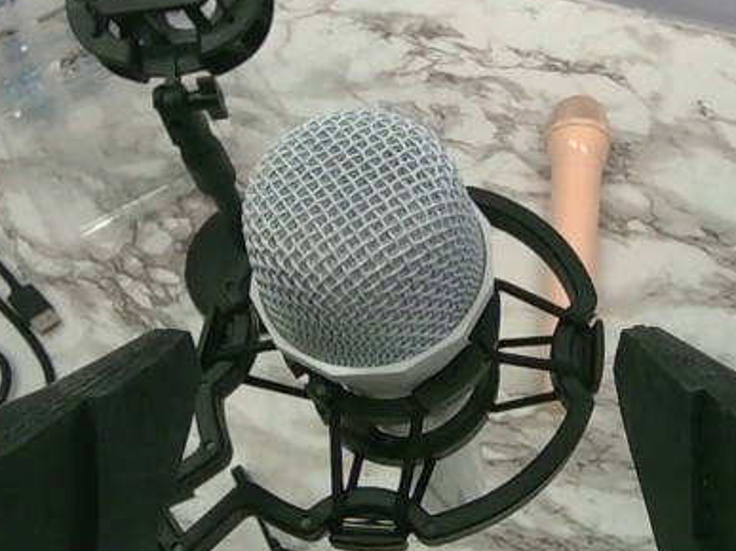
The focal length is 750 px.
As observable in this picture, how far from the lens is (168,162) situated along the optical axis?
0.610 m

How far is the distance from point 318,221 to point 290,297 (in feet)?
0.058

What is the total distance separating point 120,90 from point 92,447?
0.602 meters

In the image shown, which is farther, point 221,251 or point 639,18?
point 639,18

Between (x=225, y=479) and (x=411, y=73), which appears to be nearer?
(x=225, y=479)

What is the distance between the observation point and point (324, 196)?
6.16 inches

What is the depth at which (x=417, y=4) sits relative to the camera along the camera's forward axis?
661 millimetres

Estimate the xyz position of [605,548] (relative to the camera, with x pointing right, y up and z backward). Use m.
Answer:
(0.140, -0.160, -0.431)

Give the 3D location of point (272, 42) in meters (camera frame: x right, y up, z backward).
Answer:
(-0.083, 0.205, -0.660)

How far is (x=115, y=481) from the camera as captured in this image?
11.5 centimetres

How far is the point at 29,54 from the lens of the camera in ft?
2.226

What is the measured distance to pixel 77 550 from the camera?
10.4cm

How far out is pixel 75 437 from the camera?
0.103 meters

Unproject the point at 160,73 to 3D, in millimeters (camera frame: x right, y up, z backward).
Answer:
(-108, 106, -397)

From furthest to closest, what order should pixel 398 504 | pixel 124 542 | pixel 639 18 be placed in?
pixel 639 18, pixel 398 504, pixel 124 542

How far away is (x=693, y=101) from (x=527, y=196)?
0.164m

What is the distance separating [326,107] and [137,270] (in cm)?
19.7

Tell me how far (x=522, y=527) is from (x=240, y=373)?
0.309 metres

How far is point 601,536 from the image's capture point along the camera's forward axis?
0.434 m

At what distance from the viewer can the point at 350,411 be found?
0.188 m

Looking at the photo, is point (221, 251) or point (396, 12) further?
point (396, 12)

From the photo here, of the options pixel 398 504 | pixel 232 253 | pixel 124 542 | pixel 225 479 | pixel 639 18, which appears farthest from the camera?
pixel 639 18

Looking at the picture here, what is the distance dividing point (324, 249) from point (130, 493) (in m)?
0.059
